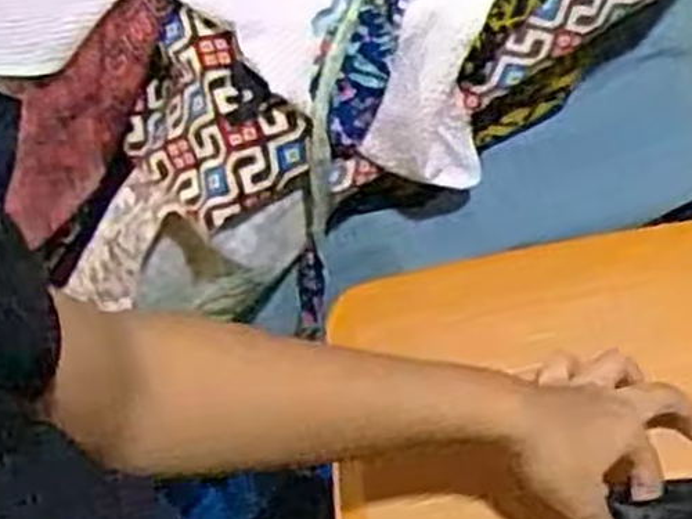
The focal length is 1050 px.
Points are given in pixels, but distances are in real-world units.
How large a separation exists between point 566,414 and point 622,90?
0.350m

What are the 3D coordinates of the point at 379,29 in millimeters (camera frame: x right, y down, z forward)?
(21, -143, 644)

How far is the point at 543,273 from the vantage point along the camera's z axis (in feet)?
2.289

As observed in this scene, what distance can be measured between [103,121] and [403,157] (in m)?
0.224

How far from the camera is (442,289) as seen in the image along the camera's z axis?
688 millimetres

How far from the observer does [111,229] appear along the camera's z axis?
0.768m

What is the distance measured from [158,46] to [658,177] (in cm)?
40.3

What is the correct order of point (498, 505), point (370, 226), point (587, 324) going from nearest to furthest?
1. point (498, 505)
2. point (587, 324)
3. point (370, 226)

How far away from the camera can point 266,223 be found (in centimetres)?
74.9

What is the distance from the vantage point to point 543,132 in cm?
78.7

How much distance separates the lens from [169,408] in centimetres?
46.4

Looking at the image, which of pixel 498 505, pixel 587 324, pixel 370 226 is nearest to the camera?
pixel 498 505

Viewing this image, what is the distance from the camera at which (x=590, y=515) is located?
0.556m

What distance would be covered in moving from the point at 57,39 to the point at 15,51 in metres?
0.038

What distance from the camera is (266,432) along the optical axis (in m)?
0.489

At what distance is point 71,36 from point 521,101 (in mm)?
327

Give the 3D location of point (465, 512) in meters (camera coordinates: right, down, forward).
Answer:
(0.070, 0.146, 0.624)

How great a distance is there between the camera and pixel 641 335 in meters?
0.677

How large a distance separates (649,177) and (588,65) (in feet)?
0.357

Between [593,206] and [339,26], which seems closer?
[339,26]

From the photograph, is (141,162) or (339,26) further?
(141,162)

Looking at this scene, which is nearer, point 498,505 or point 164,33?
point 498,505

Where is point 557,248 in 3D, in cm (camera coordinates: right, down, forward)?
(14.1, -0.8, 70.0)
